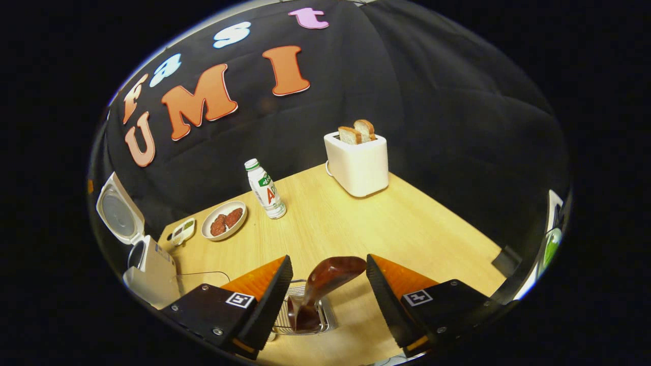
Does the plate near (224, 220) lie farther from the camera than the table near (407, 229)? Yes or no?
yes
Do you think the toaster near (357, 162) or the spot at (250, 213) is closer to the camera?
toaster near (357, 162)
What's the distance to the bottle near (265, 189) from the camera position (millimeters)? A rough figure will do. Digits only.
404
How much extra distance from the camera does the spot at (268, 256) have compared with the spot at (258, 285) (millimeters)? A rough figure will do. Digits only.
246
